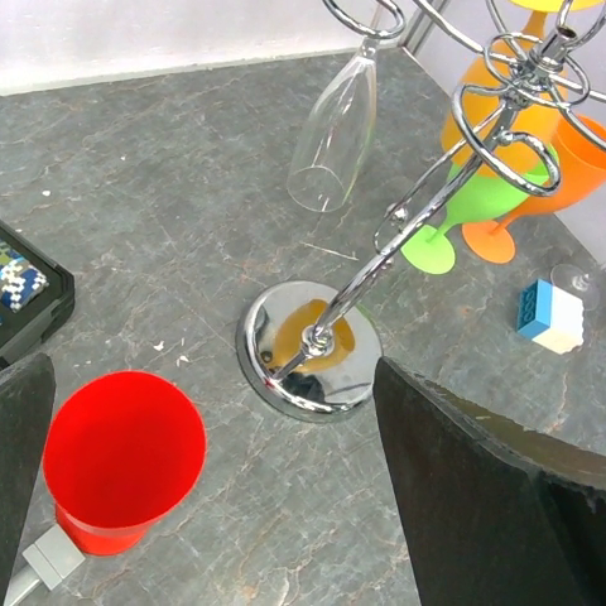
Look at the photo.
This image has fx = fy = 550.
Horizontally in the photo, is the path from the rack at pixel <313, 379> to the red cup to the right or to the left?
left
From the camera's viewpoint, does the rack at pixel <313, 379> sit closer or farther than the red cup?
farther
